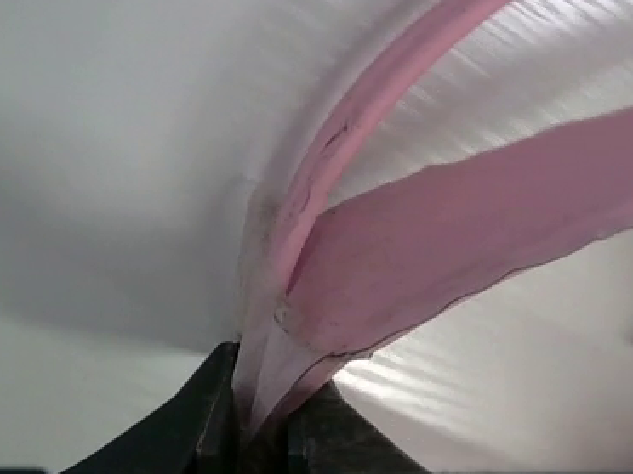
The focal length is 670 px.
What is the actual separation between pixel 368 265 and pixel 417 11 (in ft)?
0.18

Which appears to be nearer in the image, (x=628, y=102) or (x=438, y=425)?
(x=628, y=102)

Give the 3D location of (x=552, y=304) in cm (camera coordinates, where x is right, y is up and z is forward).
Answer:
(5.8, -1.7, 16.4)

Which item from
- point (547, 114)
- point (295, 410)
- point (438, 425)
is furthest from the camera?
point (438, 425)

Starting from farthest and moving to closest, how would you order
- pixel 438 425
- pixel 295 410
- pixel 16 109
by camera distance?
1. pixel 438 425
2. pixel 16 109
3. pixel 295 410

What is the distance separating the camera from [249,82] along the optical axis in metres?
0.13

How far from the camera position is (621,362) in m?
0.17

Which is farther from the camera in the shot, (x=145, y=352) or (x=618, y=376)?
(x=618, y=376)

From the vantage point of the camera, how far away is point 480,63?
5.36 inches

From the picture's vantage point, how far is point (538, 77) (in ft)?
0.47

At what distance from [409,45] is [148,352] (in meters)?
0.09

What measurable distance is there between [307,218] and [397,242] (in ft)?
0.06

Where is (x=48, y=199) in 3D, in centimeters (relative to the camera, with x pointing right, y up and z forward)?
(-5.4, 0.7, 13.2)

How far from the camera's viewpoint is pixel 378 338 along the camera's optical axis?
0.322ft

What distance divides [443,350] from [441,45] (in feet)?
0.24

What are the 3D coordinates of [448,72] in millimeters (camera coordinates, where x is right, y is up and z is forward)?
(25, 31, 129)

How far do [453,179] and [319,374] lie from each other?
42 millimetres

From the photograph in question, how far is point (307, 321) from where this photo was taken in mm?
102

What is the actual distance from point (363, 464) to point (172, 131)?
8.0 cm

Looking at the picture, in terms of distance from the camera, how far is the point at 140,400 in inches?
6.05

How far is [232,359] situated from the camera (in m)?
0.13

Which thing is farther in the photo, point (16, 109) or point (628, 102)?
point (628, 102)

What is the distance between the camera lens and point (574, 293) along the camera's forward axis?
0.16 meters
